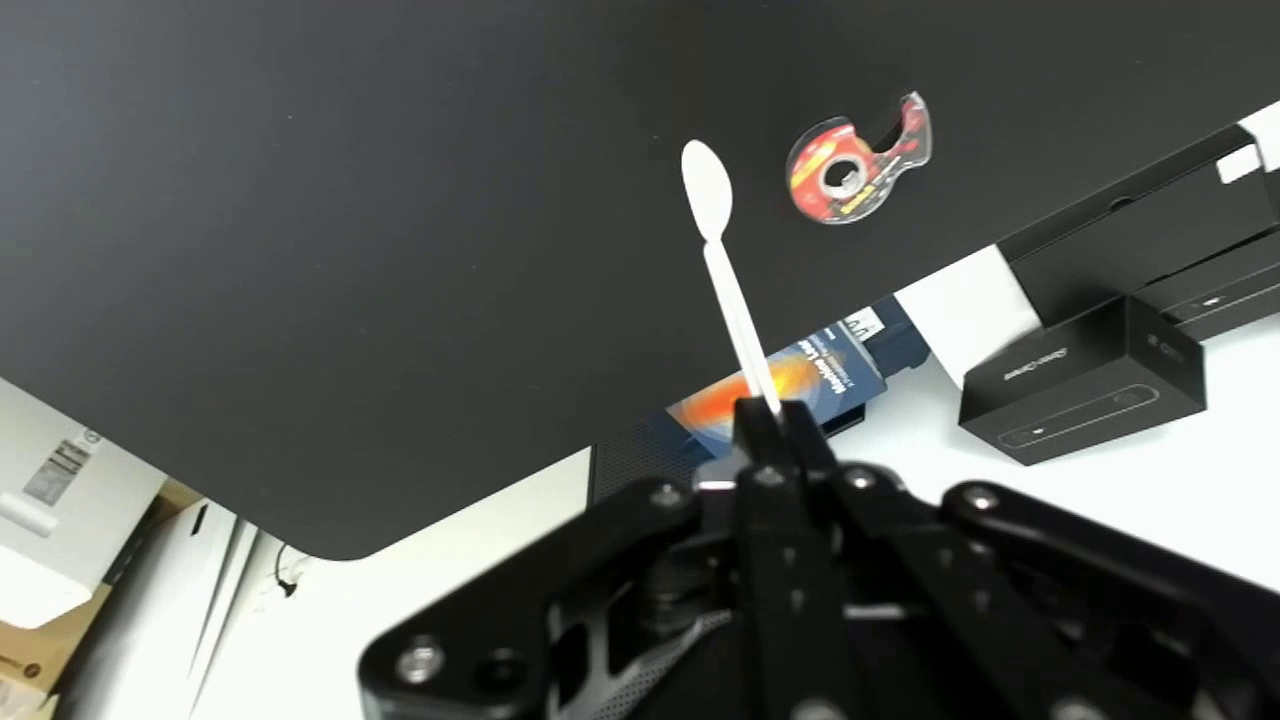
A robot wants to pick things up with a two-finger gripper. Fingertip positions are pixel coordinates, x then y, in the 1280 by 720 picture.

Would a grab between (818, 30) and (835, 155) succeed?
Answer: No

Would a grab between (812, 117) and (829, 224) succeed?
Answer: Yes

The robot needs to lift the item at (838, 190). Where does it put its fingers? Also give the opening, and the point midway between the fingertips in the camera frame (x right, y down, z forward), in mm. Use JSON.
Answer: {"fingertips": [[819, 228], [873, 103]], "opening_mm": 88, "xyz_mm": [129, -125, 470]}

